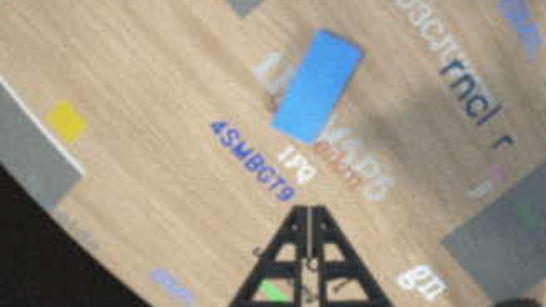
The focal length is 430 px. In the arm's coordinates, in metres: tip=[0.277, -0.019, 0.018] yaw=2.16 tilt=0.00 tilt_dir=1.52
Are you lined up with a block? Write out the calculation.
Block: pixel (314, 87)
Going straight down, the gripper lands at: (307, 110)
Offset right in the picture ≈ 0.004 m
Offset up in the picture ≈ 0.015 m
Picture right, in the arm's axes = (cos(yaw), sin(yaw)) = (cos(2.16), sin(2.16)) = (-0.556, 0.831)
Picture up, in the arm's axes = (-sin(yaw), cos(yaw)) = (-0.831, -0.556)
Move = offset right * picture right + offset up * picture up = 0.004 * (-0.556, 0.831) + 0.015 * (-0.831, -0.556) = (-0.015, -0.005) m
Target = tip + move = (0.277, -0.019) + (-0.015, -0.005) = (0.262, -0.024) m
Length of the move = sqrt((-0.015)^2 + (-0.005)^2) = 0.016 m
Lined up (within 0.02 m)? 0.016 < 0.02, so yes
